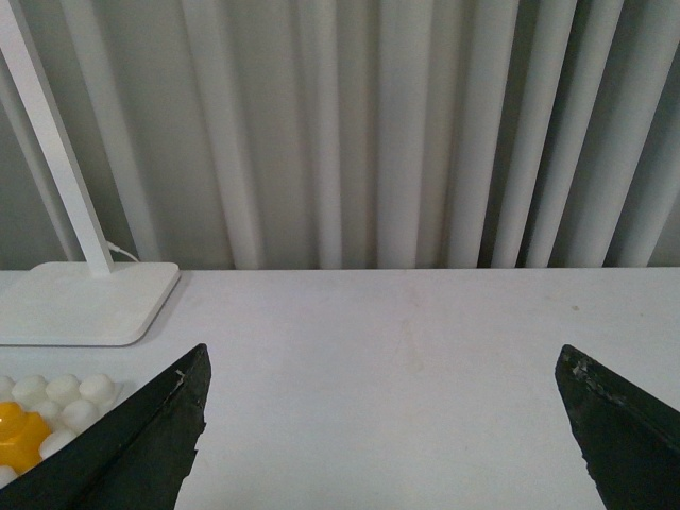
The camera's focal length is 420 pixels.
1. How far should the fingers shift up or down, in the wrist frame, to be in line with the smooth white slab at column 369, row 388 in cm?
24.2 cm down
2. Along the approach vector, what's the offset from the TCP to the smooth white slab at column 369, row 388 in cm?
about 21.6 cm
